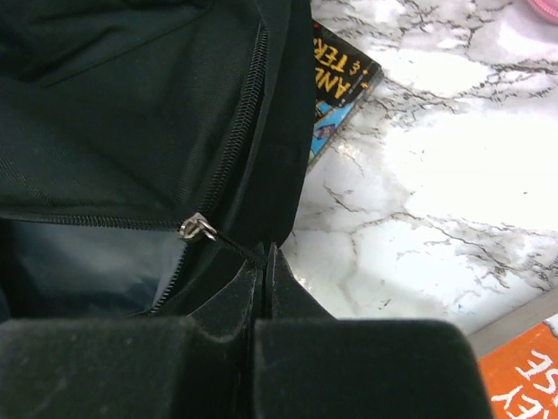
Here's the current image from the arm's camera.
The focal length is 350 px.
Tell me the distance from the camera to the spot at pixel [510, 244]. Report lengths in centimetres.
21.1
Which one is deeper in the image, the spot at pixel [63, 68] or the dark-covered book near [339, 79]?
spot at pixel [63, 68]
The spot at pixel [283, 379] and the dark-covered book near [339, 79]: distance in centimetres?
21.8
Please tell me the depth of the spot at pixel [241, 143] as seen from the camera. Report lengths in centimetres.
17.3
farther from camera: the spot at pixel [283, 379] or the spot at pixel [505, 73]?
spot at pixel [505, 73]
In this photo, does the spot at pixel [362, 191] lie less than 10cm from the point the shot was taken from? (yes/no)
no
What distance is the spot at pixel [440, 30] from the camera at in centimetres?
22.1
